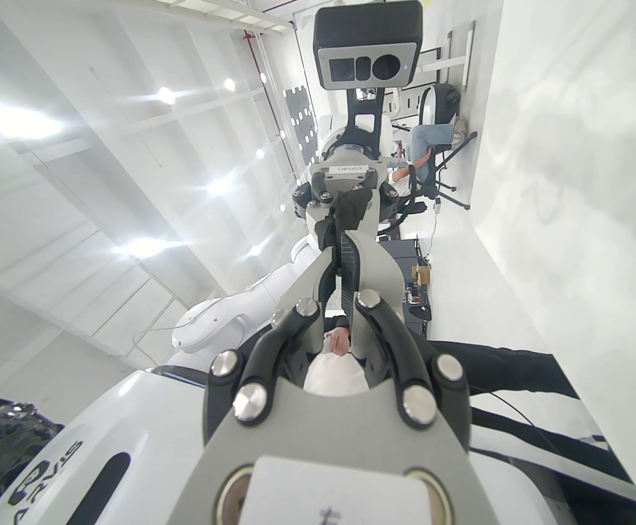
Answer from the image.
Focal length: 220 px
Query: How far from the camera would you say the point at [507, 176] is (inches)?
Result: 11.5 in.
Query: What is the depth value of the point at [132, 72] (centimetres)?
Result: 273.7 cm.
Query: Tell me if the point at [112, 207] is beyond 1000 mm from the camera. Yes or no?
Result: Yes.
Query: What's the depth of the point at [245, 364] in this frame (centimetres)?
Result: 7.1 cm.
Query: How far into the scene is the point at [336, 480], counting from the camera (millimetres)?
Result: 46 mm.
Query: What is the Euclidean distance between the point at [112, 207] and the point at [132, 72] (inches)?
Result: 66.2 in.
